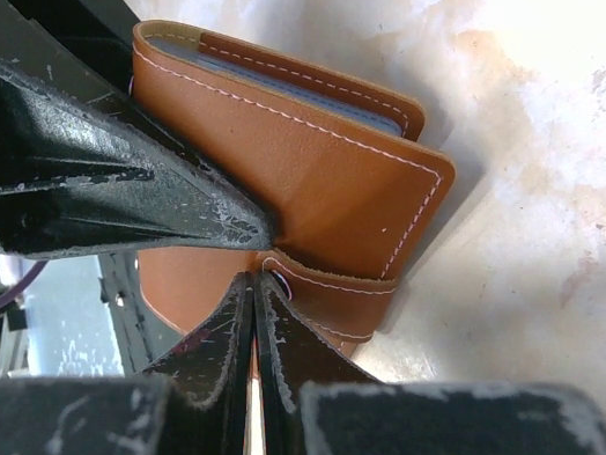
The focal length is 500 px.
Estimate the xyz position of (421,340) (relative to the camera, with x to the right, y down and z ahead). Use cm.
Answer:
(3.1, 2.9, 13.3)

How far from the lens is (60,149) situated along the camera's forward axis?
0.126m

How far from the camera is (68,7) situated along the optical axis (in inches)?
4.95

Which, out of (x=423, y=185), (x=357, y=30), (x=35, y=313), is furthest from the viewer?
(x=35, y=313)

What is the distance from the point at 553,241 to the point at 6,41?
12.4cm

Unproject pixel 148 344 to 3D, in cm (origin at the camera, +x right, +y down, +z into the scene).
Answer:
(-8.9, 6.7, 28.6)

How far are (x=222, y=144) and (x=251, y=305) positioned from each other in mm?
40

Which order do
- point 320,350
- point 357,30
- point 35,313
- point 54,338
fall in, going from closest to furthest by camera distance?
1. point 320,350
2. point 357,30
3. point 54,338
4. point 35,313

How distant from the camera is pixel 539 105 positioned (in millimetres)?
102

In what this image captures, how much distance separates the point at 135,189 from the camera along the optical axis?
0.418 feet

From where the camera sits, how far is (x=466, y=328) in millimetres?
121

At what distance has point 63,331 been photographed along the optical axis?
488 mm

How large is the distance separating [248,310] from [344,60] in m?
0.079

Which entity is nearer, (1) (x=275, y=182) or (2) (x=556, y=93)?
(2) (x=556, y=93)

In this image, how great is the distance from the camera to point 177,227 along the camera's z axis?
0.432 feet

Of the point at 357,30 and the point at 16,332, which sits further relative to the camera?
the point at 16,332

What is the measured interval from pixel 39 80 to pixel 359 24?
84mm

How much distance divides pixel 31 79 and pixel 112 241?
0.048 meters

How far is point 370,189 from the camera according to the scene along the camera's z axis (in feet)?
0.379

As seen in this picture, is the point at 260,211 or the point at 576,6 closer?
the point at 576,6

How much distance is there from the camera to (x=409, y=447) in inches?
1.25

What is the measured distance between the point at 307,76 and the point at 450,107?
1.39 inches

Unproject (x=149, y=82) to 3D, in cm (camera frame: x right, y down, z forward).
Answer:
(-3.7, -3.5, 11.7)
